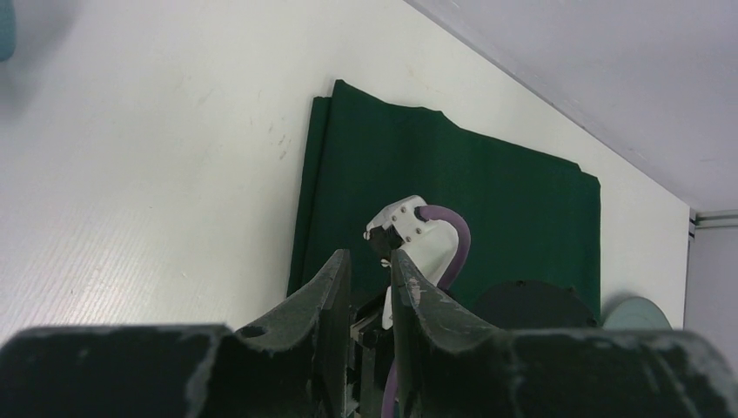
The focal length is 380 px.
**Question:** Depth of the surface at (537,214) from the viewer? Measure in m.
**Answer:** 0.53 m

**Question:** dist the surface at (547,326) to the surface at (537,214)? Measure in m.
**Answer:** 0.39 m

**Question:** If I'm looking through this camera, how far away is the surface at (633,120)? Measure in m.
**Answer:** 0.58 m

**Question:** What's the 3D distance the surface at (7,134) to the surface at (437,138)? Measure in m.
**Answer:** 0.40 m

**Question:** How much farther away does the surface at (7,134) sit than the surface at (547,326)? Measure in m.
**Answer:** 0.12 m

